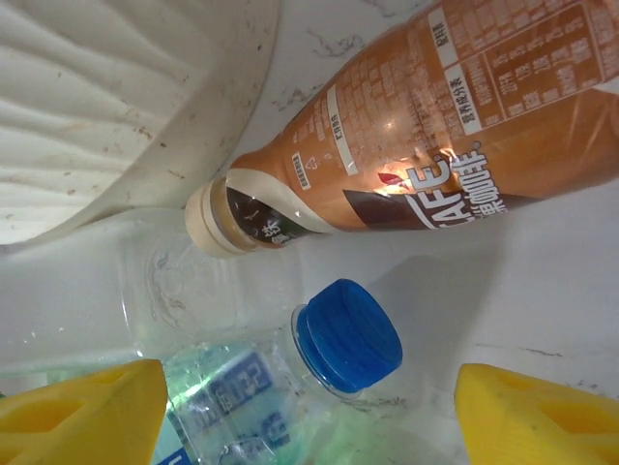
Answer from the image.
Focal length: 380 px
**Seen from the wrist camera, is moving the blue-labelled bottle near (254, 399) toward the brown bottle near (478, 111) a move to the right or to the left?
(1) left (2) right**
(2)

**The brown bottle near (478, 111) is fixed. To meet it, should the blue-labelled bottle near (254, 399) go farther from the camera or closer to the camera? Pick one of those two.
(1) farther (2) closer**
(2)

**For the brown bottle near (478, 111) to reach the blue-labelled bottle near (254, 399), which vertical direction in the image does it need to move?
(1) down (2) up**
(1)

